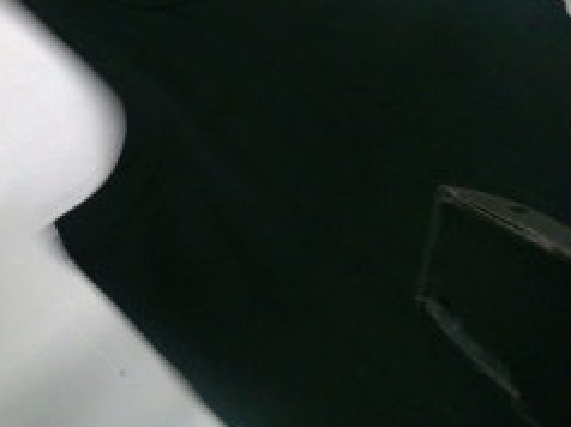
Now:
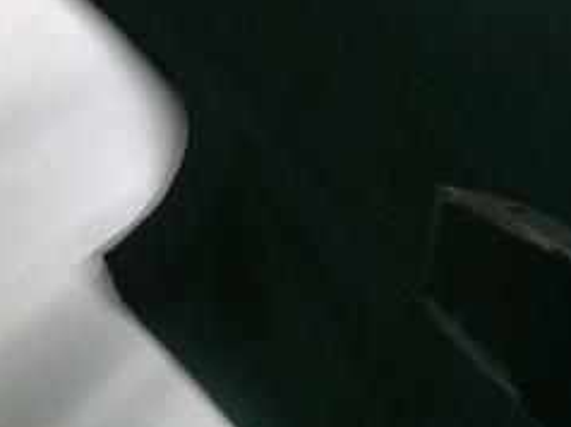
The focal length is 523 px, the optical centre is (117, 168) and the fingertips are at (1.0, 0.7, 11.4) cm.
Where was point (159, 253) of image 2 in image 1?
[100, 219]
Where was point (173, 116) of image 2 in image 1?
[118, 118]
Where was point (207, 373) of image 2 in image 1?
[137, 310]
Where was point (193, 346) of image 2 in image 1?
[125, 290]
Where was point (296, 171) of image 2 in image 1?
[218, 158]
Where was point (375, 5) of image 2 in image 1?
[300, 26]
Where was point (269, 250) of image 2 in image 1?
[192, 218]
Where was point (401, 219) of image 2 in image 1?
[310, 194]
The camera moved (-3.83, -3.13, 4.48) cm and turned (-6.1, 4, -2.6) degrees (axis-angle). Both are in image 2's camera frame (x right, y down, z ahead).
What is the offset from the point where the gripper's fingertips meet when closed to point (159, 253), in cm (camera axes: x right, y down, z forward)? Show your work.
In image 1: (100, 219)
Lens distortion: small
Corrected for the turn = (100, 219) rotated by (6.1, -4, 2.6) degrees = (62, 162)
Disparity in x = 62 − 159 = -97 px
Pixels from centre = 62 − 117 = -55 px
Depth = (focal length × move right − pixels from centre × move ahead) ÷ disparity = (523 × (-3.83) − (-55) × 4.48) ÷ (-97) = (-2003.09 − (-246.4)) ÷ (-97) = -1756.69 ÷ (-97) = 18.1 cm
Right of the camera = (x − centre x) × depth ÷ focal length = (159 − 117) × 18.1 ÷ 523 = 1.5 cm
Down from the camera = (y − centre y) × depth ÷ focal length = (253 − 168) × 18.1 ÷ 523 = 2.9 cm
From the fingertips = (right, down, depth) − fingertips = (1.5, 2.9, 18.1) − (1.0, 0.7, 11.4) = (0.5, 2.2, 6.7) cm
Between the fingers? no
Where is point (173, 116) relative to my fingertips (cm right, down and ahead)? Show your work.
In image 1: (118, 118)
Lens distortion: small
Corrected for the turn = (118, 118) rotated by (6.1, -4, 2.6) degrees = (85, 60)
Disparity in x = 85 − 173 = -88 px
Pixels from centre = 85 − 117 = -32 px
Depth = (focal length × move right − pixels from centre × move ahead) ÷ disparity = (523 × (-3.83) − (-32) × 4.48) ÷ (-88) = (-2003.09 − (-143.36)) ÷ (-88) = -1859.73 ÷ (-88) = 21.1 cm
Right of the camera = (x − centre x) × depth ÷ focal length = (173 − 117) × 21.1 ÷ 523 = 2.3 cm
Down from the camera = (y − centre y) × depth ÷ focal length = (116 − 168) × 21.1 ÷ 523 = -2.1 cm
From the fingertips = (right, down, depth) − fingertips = (2.3, -2.1, 21.1) − (1.0, 0.7, 11.4) = (1.3, -2.8, 9.7) cm
Between the fingers? no
